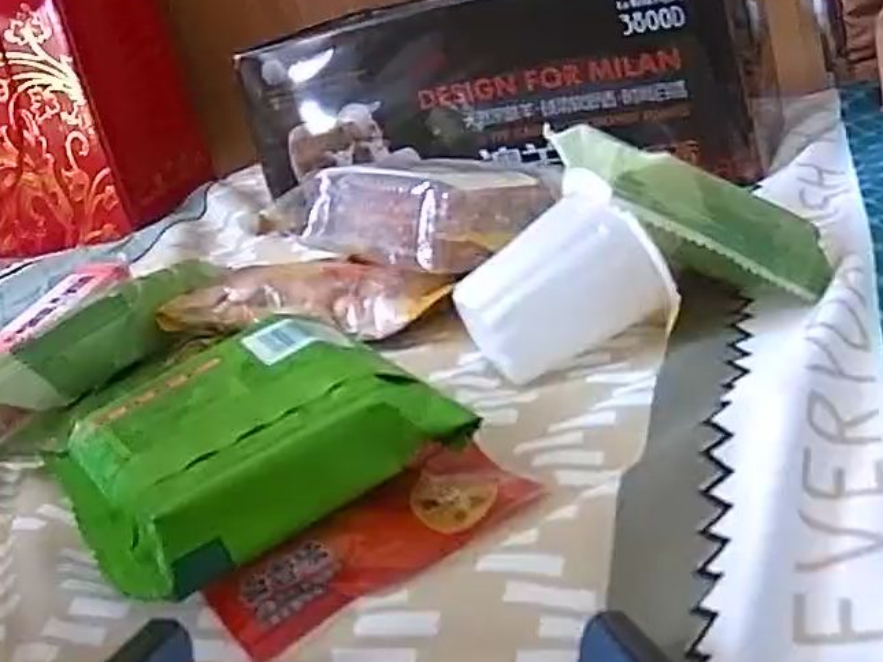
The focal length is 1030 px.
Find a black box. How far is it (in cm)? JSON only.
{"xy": [501, 71], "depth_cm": 34.8}
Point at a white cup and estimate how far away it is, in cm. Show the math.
Location: (563, 289)
Edge pixels: (497, 369), (641, 226)
Size in pixels = √((641 - 497)² + (369 - 226)²) = 203 px
True size ≈ 4.8 cm
Distance = focal length × true size / size in pixels = 1030 × 4.8 / 203 = 24.4 cm
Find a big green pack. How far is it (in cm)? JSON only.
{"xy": [240, 450], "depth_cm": 19.8}
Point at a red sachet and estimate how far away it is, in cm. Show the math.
Location: (364, 550)
Edge pixels: (230, 634), (503, 468)
Size in pixels = √((503 - 230)² + (634 - 468)²) = 320 px
True size ≈ 6.5 cm
Distance = focal length × true size / size in pixels = 1030 × 6.5 / 320 = 20.9 cm
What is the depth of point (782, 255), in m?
0.236
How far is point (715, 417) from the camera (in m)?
0.204
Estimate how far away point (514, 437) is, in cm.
22.3
